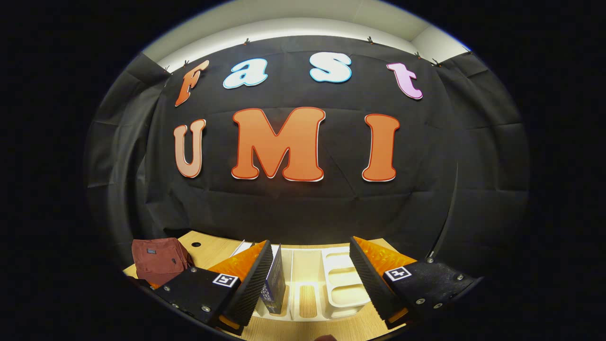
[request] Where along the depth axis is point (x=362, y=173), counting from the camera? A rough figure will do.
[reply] 0.54m
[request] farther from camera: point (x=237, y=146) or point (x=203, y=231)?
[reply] Point (x=203, y=231)
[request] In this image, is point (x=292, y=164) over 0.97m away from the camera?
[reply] No
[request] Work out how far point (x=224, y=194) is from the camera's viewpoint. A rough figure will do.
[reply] 0.57m
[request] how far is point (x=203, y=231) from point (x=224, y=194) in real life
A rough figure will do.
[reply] 0.34m
